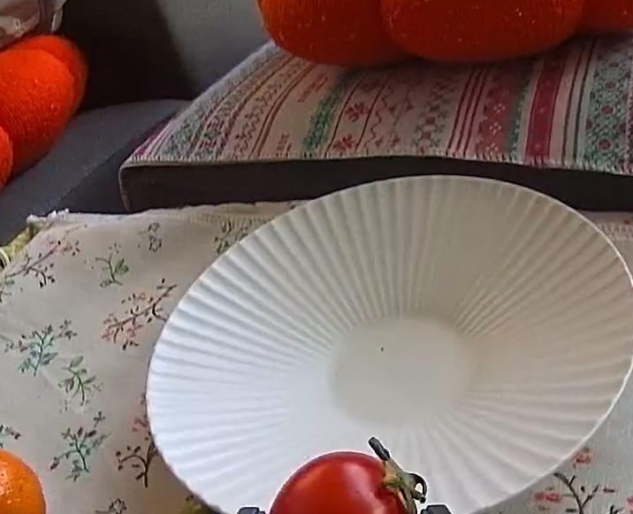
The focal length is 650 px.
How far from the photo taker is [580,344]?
246mm

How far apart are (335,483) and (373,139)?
0.311m

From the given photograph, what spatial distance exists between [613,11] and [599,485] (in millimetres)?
275

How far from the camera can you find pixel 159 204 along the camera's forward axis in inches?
20.37

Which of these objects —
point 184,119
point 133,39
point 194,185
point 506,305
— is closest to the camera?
point 506,305

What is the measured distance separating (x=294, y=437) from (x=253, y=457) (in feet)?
0.080

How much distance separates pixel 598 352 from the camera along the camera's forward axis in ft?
0.770

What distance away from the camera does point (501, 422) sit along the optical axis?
23.9 cm

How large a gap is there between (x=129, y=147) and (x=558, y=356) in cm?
48.7

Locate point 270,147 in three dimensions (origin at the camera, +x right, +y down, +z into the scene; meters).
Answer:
(-0.032, -0.077, 0.457)

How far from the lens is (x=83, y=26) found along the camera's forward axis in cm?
68.0

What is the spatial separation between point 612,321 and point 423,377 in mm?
90

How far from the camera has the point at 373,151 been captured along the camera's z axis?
0.408 metres

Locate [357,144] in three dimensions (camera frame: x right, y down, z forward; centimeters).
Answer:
(2.6, -7.3, 41.9)

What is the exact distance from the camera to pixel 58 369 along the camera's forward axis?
39.2 centimetres

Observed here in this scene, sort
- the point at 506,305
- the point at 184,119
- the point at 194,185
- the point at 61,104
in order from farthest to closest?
the point at 61,104 → the point at 184,119 → the point at 194,185 → the point at 506,305

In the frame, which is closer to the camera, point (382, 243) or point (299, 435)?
point (299, 435)

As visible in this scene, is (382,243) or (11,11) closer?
(382,243)

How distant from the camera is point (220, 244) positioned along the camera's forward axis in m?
0.434

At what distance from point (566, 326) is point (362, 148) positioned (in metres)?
0.197

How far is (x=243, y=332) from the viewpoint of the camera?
32.1 cm

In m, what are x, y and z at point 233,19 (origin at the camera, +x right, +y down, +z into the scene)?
(-0.093, -0.270, 0.704)
